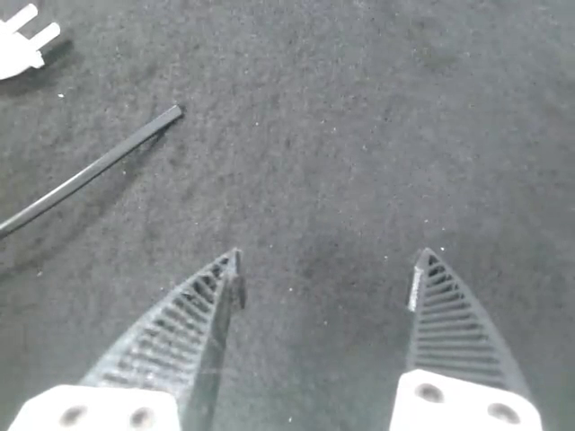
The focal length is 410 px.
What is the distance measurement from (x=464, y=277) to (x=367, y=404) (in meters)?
0.058

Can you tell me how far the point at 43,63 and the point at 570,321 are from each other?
0.238m

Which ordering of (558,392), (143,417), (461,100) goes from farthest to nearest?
(461,100) → (558,392) → (143,417)

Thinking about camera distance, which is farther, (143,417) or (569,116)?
(569,116)

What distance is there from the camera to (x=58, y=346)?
15.8cm

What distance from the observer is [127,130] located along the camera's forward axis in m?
0.174

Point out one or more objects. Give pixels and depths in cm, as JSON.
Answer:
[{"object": "plug", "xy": [22, 41], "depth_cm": 17.9}]

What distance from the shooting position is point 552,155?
0.527 feet

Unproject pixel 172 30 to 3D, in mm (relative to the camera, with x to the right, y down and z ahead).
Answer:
(-49, -79, 182)

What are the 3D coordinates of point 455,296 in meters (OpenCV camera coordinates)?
(0.045, 0.023, 0.106)

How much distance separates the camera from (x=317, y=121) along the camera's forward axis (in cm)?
16.9

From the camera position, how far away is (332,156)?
16.6cm

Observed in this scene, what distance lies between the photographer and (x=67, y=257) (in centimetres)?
16.5

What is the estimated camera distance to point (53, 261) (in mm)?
165

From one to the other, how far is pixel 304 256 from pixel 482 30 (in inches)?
4.78

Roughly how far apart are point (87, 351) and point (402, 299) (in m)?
0.122

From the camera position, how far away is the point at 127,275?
0.162 m

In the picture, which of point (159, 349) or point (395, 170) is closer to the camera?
point (159, 349)
